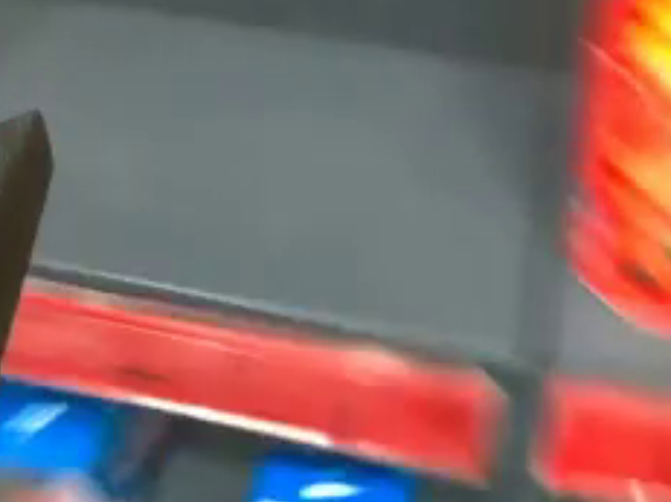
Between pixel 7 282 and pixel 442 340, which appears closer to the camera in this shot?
pixel 7 282

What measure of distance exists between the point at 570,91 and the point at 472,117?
0.04m

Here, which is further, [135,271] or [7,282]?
[135,271]

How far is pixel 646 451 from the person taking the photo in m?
0.32

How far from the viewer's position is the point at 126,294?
1.124 feet

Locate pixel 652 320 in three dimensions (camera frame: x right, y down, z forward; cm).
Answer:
(10.8, 2.4, 32.2)

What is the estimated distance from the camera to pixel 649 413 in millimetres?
311

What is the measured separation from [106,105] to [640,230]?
0.22m

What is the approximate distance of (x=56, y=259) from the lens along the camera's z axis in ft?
1.15

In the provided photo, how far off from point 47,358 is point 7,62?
13.4 centimetres

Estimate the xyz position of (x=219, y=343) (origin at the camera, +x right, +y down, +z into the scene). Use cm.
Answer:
(-4.0, 3.2, 33.8)

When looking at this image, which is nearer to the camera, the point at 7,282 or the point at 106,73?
the point at 7,282

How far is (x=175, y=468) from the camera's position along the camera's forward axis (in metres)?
0.70

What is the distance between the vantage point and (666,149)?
0.887ft

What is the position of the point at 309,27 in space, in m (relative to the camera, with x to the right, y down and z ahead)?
(-0.011, -0.098, 0.408)

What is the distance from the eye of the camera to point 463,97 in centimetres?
38.2

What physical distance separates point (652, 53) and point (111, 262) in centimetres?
20.2

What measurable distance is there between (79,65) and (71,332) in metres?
0.12

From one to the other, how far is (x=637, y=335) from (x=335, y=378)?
0.10 metres

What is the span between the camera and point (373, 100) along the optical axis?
1.258ft

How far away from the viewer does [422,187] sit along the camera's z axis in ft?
1.18
